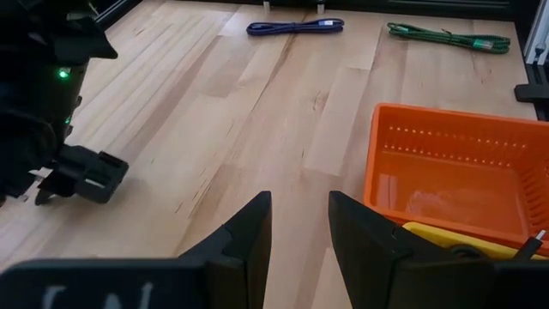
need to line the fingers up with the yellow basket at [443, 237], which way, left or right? right
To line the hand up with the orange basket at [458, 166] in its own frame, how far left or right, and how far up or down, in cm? 17.7 right / 5.1 down
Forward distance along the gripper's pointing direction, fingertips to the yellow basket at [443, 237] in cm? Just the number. 5.8
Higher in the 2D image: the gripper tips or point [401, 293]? the gripper tips
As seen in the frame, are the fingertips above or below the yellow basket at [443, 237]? above
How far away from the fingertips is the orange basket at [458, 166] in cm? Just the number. 24.9
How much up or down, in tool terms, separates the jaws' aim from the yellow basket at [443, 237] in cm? 5.8 down
